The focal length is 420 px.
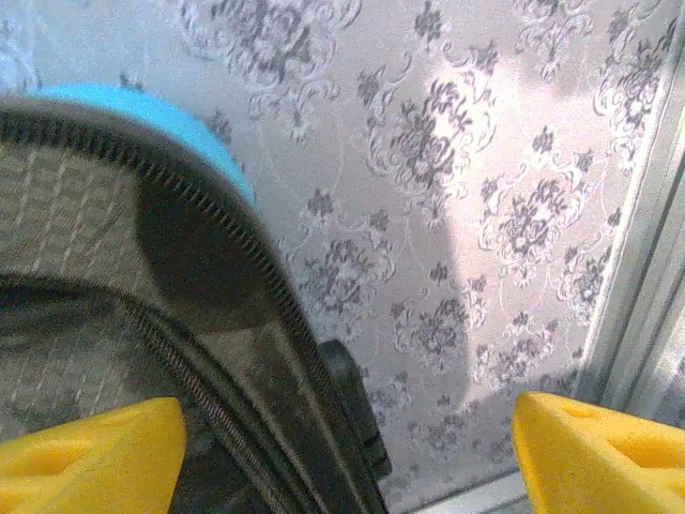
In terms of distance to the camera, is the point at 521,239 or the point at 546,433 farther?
the point at 521,239

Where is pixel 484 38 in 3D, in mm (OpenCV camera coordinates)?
(58, -91, 173)

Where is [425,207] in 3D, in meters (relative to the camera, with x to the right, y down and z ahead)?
(0.041, -0.026, 0.212)

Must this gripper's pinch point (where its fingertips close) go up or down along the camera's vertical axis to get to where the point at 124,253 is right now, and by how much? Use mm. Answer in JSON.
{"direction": "up", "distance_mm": 36}

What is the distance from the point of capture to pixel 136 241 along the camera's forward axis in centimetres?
9.0

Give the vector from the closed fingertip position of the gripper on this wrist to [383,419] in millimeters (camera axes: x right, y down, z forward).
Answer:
(28, 85, 216)

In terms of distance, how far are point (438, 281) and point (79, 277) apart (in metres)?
0.189

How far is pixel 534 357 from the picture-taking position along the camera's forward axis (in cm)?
31.6

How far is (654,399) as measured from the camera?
0.321 m

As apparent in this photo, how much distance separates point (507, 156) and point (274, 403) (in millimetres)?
163

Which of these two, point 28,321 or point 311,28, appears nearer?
point 28,321

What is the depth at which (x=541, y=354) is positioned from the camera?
31.7 centimetres

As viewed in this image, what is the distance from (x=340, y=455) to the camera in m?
0.142

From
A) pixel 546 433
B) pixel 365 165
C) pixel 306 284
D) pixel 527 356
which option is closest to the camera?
pixel 546 433

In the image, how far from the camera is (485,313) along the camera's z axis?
0.272 meters

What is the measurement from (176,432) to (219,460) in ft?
0.203

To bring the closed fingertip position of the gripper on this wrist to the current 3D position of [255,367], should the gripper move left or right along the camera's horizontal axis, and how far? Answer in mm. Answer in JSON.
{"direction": "left", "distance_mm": 26}

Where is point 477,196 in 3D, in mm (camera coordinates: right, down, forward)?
(70, -32, 218)

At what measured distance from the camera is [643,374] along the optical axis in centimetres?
31.2

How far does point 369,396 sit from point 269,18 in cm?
23.5

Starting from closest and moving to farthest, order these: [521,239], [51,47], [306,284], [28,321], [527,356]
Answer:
[28,321]
[51,47]
[306,284]
[521,239]
[527,356]

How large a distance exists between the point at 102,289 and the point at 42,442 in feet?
0.122

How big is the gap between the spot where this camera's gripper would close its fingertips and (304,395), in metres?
0.032

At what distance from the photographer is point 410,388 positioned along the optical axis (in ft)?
0.973

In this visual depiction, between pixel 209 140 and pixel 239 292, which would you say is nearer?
pixel 239 292

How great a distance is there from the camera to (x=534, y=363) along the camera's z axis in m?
0.321

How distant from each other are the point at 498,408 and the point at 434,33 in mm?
296
